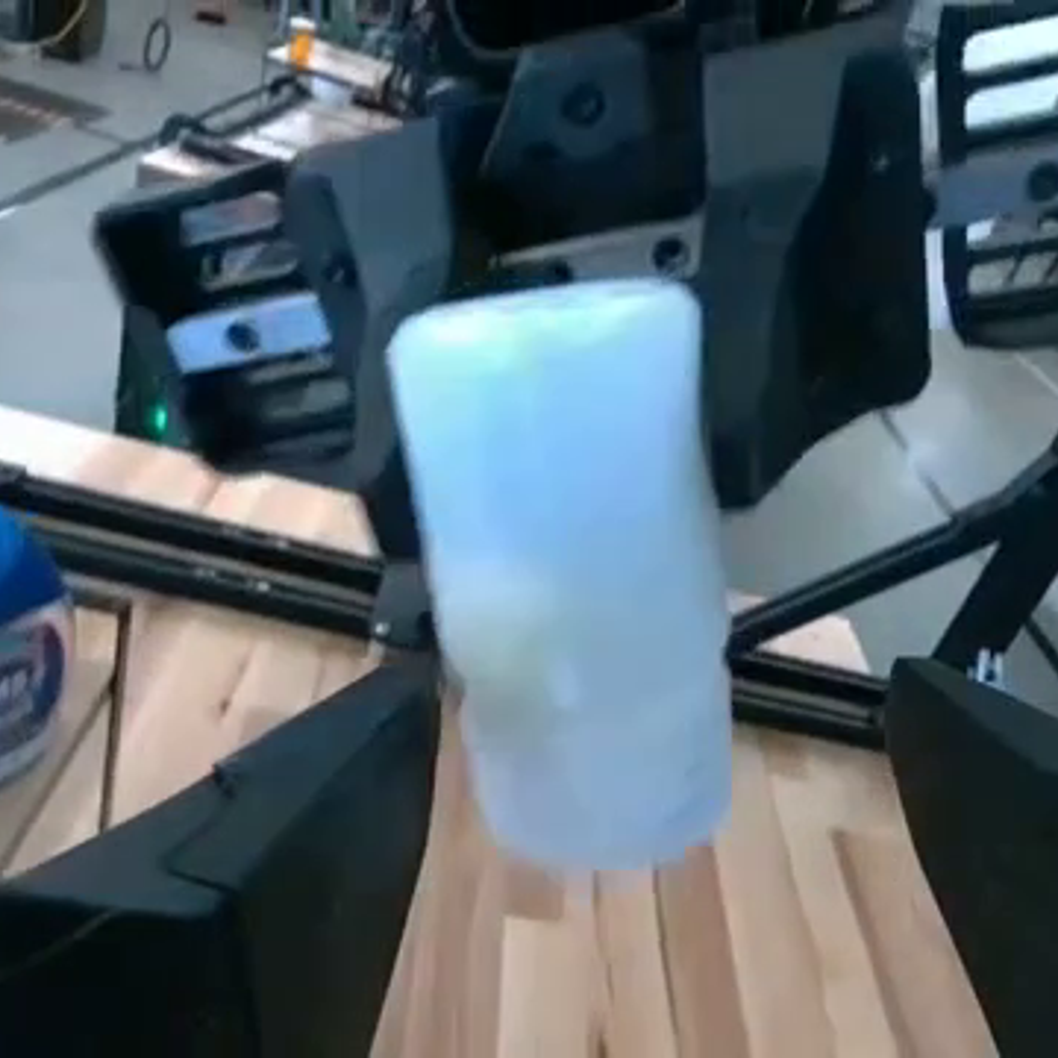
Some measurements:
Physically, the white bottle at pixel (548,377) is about 2.6 inches in length.
